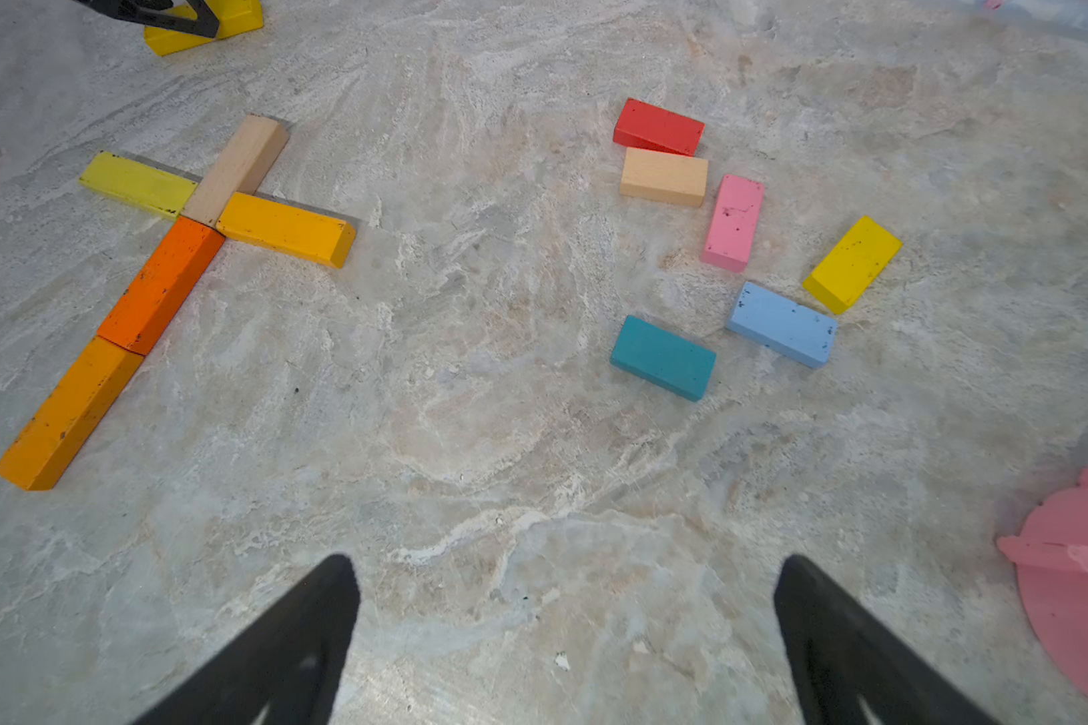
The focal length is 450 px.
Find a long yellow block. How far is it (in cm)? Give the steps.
Location: (316, 237)
Endpoints: (223, 211), (349, 246)
Apparent size = √((349 − 223)² + (246 − 211)²) = 131 px
Physical size ≈ 9.4 cm
Distance from the camera = focal length × physical size ÷ apparent size = 450 × 9.4 ÷ 131 = 32.3 cm
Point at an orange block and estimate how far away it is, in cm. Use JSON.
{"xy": [133, 326], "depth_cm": 29.1}
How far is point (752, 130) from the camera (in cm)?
34.7
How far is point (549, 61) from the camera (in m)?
0.37
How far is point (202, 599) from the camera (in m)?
0.25
